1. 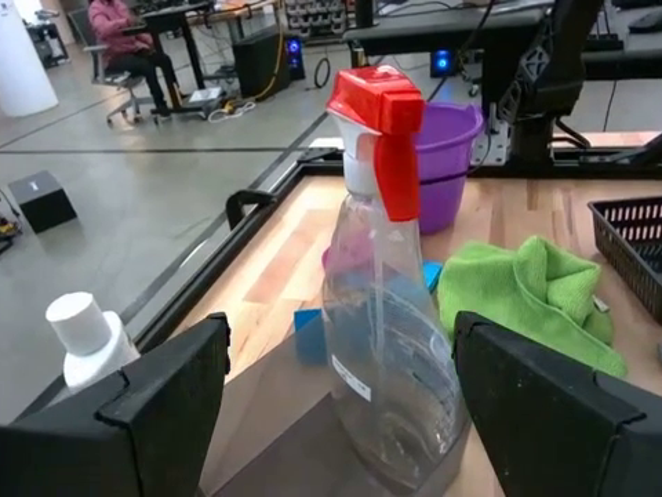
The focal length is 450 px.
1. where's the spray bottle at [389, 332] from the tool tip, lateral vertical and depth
right: 37 mm, down: 69 mm and forward: 119 mm
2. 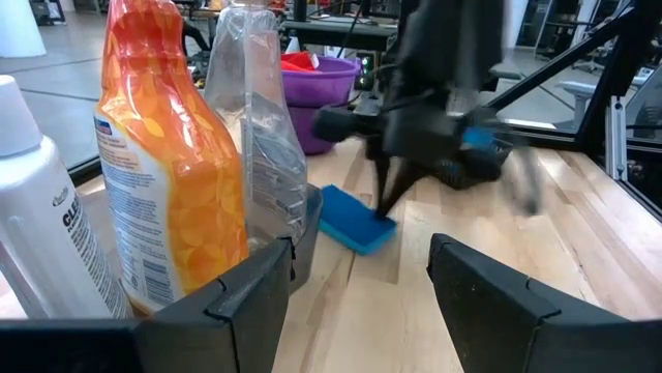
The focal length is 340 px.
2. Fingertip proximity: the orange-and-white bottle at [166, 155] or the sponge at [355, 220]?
the orange-and-white bottle
